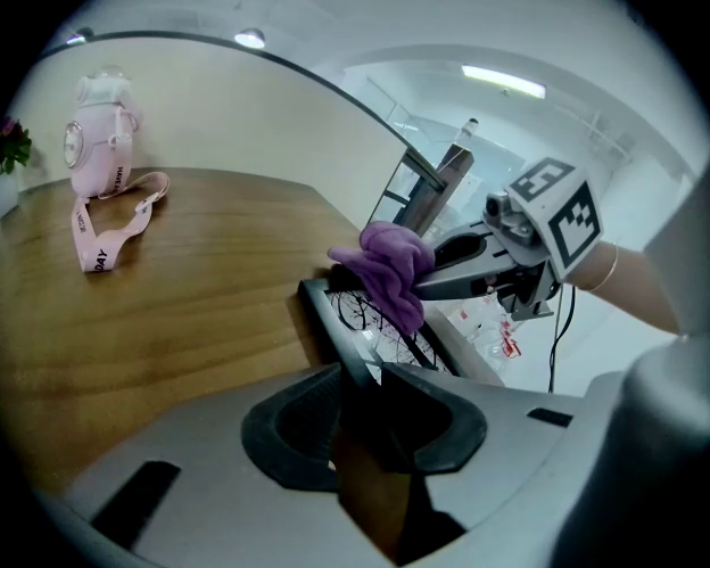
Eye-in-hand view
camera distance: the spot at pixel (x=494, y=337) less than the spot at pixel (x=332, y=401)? nope
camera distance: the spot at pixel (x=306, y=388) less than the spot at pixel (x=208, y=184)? yep
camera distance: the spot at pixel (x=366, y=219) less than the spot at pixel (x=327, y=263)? nope
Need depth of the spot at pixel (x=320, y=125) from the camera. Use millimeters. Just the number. 323
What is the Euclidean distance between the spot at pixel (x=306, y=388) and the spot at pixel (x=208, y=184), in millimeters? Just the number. 342
